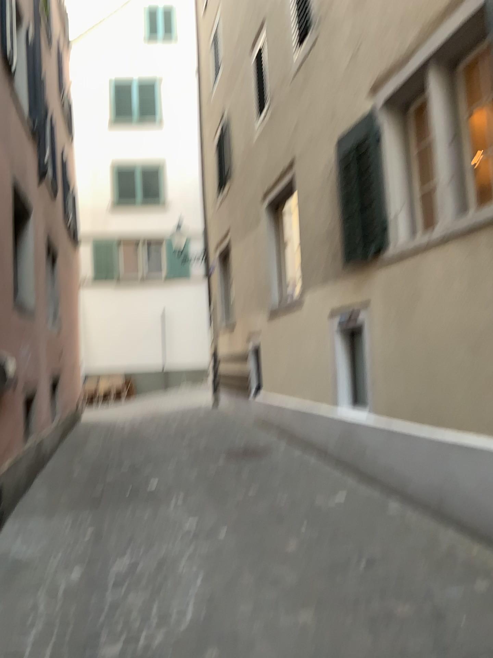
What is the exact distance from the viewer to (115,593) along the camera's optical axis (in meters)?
3.38

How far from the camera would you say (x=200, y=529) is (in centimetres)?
442

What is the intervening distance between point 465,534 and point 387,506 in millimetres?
805

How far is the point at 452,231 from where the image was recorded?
14.1 feet

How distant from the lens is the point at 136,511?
495 cm

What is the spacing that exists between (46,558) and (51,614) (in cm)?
87

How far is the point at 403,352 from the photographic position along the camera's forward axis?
5.00 m

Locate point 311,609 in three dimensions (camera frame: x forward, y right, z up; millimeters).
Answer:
(3049, 350, -1560)

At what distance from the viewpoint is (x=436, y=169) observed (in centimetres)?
459

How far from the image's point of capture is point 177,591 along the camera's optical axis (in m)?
3.37

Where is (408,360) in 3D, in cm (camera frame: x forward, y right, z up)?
(492, 144, -29)

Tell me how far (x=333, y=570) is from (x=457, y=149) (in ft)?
11.1

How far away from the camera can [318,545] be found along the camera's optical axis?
3953 millimetres

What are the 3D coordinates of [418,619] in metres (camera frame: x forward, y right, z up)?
(2.89, 0.90, -1.53)

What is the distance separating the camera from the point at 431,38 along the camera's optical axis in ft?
14.2
